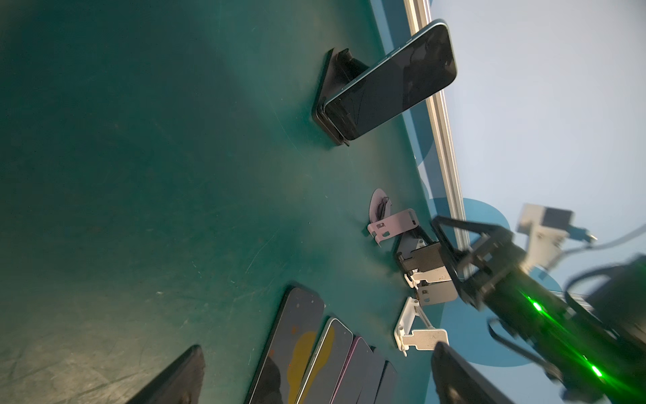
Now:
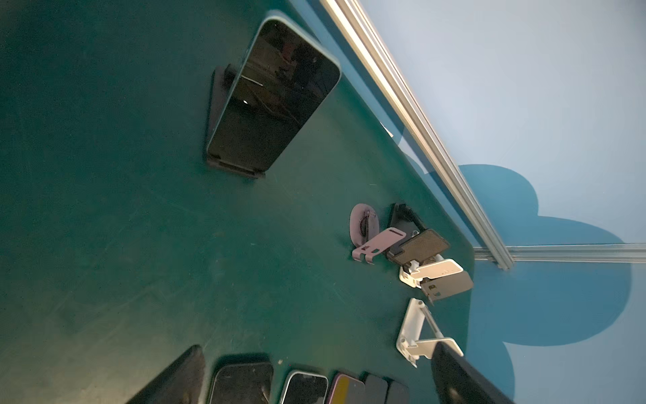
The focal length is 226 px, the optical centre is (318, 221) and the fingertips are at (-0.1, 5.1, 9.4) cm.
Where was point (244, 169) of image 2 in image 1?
[338, 132]
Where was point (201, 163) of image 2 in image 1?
[308, 113]
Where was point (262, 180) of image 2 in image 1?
[343, 148]
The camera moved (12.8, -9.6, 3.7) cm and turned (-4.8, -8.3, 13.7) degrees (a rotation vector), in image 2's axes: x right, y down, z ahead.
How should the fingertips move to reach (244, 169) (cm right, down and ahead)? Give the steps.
Match in image 1: (338, 132)
Lens distortion: small
Without the rotation = (338, 132) rotated by (4.8, 8.3, -13.7) degrees = (347, 101)
Shift in x = 347 - 244 = 103 px
Pixels from centre = 347 - 318 = 29 px
Depth = (focal length * move right - pixels from centre * move ahead) / shift = (226 * 12.8 - 29 * 3.7) / 103 = (2892.8 - 107.3) / 103 = 2785.5 / 103 = 27.0 cm
Right of the camera: about -8.9 cm
Down from the camera: about -5.9 cm
From the fingertips = (right, down, depth) - fingertips = (-8.9, -5.9, 27.0) - (-0.1, 5.1, 9.4) = (-8.8, -11.0, 17.6) cm
Would the fingertips close on that exact spot? no
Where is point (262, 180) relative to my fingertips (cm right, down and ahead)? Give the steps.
Match in image 1: (343, 148)
Lens distortion: small
Without the rotation = (343, 148) rotated by (4.8, 8.3, -13.7) degrees = (356, 117)
Shift in x = 356 - 262 = 94 px
Pixels from centre = 356 - 318 = 38 px
Depth = (focal length * move right - pixels from centre * move ahead) / shift = (226 * 12.8 - 38 * 3.7) / 94 = (2892.8 - 140.6) / 94 = 2752.2 / 94 = 29.3 cm
Right of the camera: about -7.2 cm
Down from the camera: about -5.0 cm
From the fingertips = (right, down, depth) - fingertips = (-7.2, -5.0, 29.3) - (-0.1, 5.1, 9.4) = (-7.1, -10.1, 19.9) cm
Would the fingertips close on that exact spot? no
